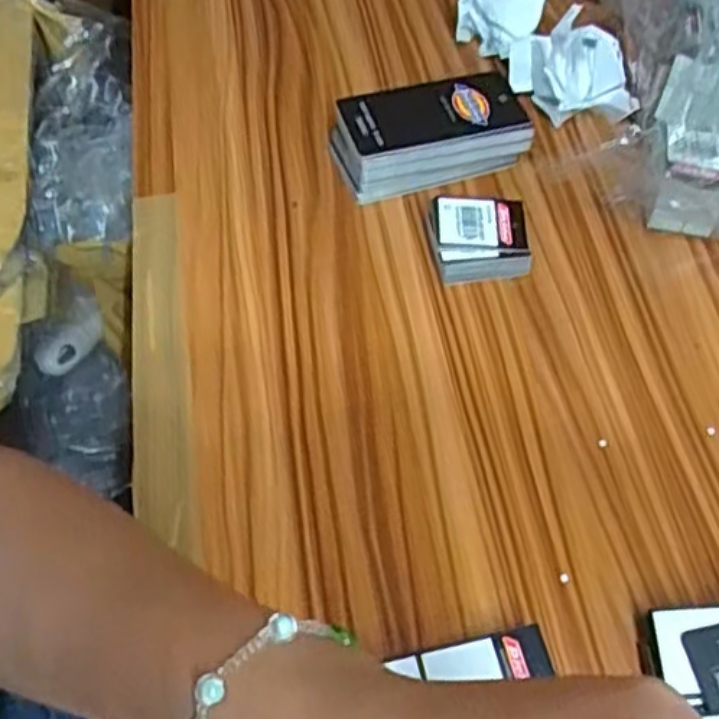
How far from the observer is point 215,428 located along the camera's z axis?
0.417 metres

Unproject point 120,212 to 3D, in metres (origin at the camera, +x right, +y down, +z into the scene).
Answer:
(-0.160, -0.098, 0.559)

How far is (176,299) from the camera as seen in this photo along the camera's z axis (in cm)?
45.5

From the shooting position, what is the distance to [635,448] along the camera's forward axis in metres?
0.424

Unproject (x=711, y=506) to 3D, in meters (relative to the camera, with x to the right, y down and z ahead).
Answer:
(0.175, 0.073, 0.411)

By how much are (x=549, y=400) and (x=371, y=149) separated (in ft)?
0.571

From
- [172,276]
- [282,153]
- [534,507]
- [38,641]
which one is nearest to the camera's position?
[38,641]

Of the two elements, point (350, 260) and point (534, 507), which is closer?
point (534, 507)

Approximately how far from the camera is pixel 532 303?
0.473m

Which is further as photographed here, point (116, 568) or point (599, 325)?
point (599, 325)

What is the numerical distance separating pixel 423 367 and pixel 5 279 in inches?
9.10

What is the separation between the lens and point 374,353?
0.447 m

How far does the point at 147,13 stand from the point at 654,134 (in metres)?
0.368

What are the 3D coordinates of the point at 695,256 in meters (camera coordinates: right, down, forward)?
(0.203, -0.062, 0.500)

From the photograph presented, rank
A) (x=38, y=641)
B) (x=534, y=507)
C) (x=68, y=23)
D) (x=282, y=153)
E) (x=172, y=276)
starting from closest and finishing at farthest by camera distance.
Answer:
(x=38, y=641) → (x=534, y=507) → (x=172, y=276) → (x=282, y=153) → (x=68, y=23)

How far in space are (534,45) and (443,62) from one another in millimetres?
82

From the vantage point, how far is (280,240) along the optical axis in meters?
0.485

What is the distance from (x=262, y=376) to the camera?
43.2 centimetres

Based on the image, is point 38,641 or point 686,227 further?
point 686,227

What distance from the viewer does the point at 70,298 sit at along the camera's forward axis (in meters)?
0.511

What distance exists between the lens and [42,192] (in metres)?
0.510

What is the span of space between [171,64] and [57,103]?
8.2cm

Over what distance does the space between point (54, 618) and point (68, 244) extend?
0.317 meters
